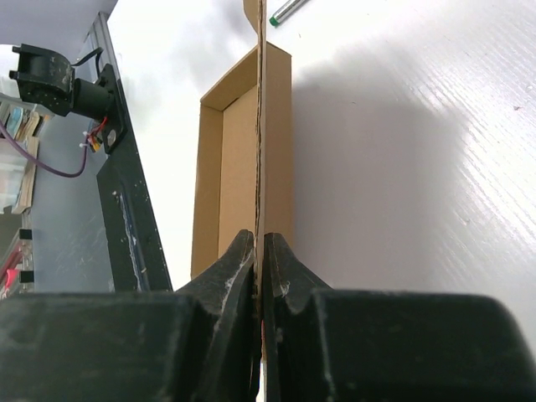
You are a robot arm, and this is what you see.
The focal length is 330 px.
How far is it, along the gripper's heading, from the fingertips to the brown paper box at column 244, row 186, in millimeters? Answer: approximately 141 millimeters
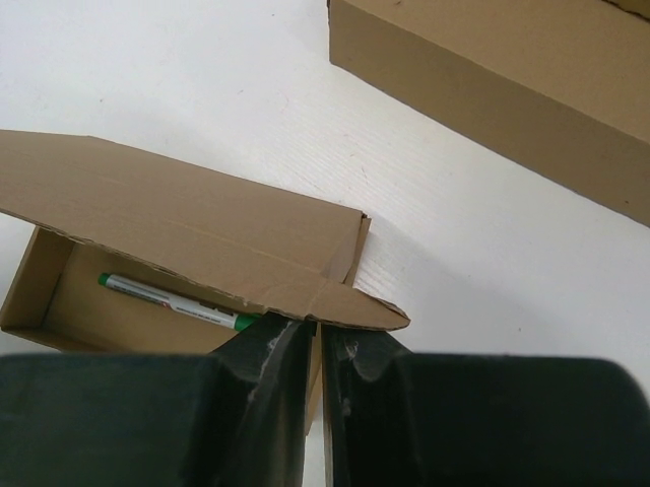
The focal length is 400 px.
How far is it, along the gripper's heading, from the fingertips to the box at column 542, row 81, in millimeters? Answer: approximately 128 millimeters
